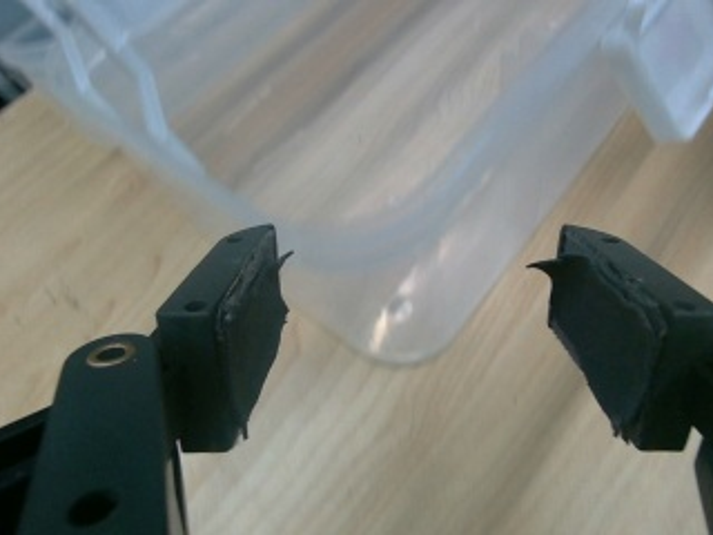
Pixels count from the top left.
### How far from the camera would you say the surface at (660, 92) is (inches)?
about 6.4 in

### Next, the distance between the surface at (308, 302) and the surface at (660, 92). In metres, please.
about 0.166 m

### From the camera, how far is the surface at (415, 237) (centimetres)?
about 23.7 cm

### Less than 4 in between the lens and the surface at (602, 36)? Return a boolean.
false

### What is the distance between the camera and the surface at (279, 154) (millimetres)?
about 291 mm

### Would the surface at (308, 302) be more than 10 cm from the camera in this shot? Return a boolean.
true

